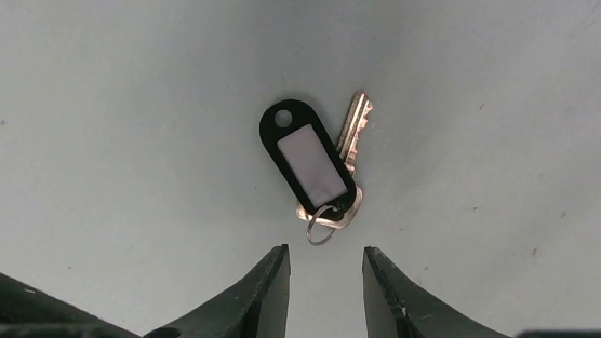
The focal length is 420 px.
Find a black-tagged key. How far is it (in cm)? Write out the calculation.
Position in the image: (296, 140)
Opposite edges: (275, 105), (342, 216)
Size in pixels = √((342 - 275)² + (216 - 105)²) = 130 px
Real size ≈ 5.0 cm
Distance = focal length · real size / size in pixels = 420 · 5.0 / 130 = 16.2 cm
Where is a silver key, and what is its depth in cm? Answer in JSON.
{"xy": [361, 107], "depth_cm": 15.1}
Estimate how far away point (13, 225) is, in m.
0.155
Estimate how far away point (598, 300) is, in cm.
21.2
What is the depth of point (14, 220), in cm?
15.5
